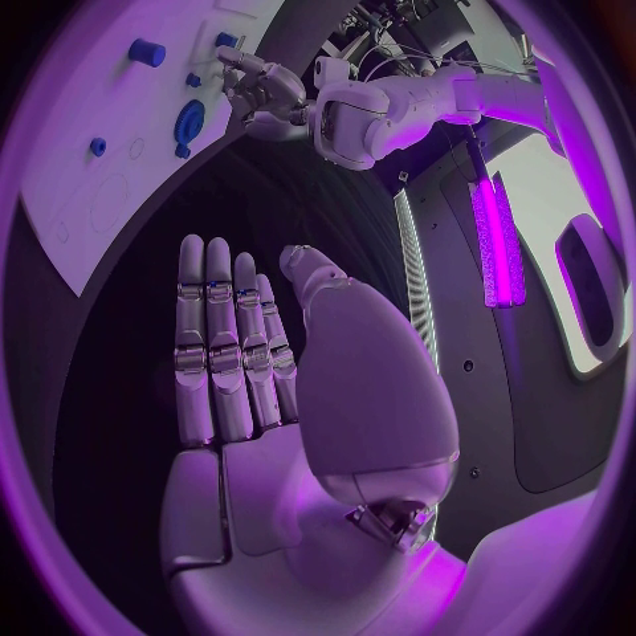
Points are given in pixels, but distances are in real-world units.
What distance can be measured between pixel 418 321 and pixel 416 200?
1684 millimetres

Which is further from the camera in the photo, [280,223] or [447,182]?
[447,182]

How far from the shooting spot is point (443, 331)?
1.297 meters

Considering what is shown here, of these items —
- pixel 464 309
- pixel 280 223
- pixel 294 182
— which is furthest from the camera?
pixel 464 309

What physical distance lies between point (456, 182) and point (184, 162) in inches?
107.75

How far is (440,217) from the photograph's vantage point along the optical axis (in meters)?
1.702

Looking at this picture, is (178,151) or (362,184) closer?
(178,151)

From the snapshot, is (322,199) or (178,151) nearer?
(178,151)

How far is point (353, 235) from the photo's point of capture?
1.253m

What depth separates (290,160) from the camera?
1.003 m

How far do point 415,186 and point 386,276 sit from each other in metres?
1.963

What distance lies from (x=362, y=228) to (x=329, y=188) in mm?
389

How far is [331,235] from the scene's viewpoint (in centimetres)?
106.7

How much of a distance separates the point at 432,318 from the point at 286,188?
148.1 cm

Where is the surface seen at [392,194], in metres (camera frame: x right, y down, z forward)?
(1.403, -1.747, 2.667)

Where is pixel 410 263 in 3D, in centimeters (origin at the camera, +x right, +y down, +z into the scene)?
(114.2, -51.9, 188.1)

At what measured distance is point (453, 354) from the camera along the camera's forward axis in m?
1.153

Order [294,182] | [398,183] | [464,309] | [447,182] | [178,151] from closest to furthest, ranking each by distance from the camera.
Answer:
[178,151] < [294,182] < [464,309] < [447,182] < [398,183]

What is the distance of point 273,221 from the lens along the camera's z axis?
0.759m

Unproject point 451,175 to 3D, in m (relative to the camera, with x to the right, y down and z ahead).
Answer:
(1.873, -1.550, 1.688)

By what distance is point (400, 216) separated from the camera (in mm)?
2355

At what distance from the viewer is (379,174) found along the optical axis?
252.4cm

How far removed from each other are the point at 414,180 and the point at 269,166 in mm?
2752
